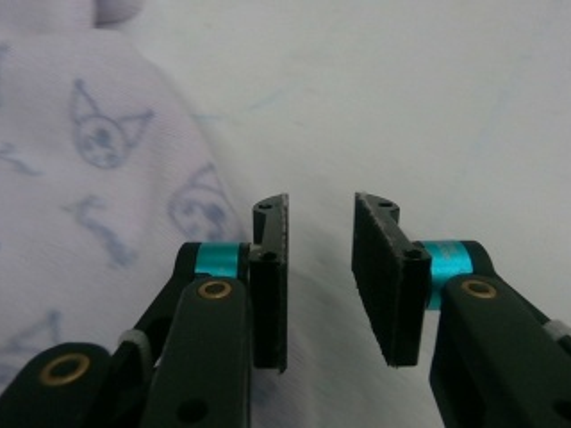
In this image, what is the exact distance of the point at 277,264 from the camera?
7.4 centimetres

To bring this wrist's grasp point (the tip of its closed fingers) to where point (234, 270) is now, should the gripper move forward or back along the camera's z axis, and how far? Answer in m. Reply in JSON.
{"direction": "back", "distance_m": 0.033}

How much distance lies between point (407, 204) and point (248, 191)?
0.053m

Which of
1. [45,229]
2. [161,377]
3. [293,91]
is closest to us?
[161,377]

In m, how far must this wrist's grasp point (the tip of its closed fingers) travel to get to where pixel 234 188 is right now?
0.037

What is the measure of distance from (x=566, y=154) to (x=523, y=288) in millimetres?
54

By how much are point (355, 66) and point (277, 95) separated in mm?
34

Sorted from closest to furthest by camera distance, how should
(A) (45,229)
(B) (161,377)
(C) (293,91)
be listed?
(B) (161,377)
(A) (45,229)
(C) (293,91)

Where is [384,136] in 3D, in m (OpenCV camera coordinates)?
(0.036, -0.028, 0.141)

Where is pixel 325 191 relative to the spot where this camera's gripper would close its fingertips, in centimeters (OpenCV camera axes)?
(0.6, -1.4, 2.0)

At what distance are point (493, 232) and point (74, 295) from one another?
134 mm

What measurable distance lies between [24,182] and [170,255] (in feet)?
0.230

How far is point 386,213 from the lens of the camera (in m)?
0.090

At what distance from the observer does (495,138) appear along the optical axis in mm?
139

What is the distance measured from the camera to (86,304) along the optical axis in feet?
0.391

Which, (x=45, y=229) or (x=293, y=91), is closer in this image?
(x=45, y=229)

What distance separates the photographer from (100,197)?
13.4cm

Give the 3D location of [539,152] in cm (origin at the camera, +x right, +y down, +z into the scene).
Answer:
(8.9, -2.2, 13.6)

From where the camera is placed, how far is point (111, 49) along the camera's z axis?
0.162m

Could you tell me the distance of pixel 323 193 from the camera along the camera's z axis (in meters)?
0.132

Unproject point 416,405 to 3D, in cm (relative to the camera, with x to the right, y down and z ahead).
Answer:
(3.6, 5.2, 10.5)

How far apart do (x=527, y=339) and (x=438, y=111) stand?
4.17 inches

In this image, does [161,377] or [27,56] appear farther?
[27,56]

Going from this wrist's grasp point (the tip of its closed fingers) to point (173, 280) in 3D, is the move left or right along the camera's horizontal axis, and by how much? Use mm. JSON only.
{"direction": "left", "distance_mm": 30}

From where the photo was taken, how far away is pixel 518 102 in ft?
0.476

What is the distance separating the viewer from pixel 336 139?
141 millimetres

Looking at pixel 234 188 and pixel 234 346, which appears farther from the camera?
pixel 234 188
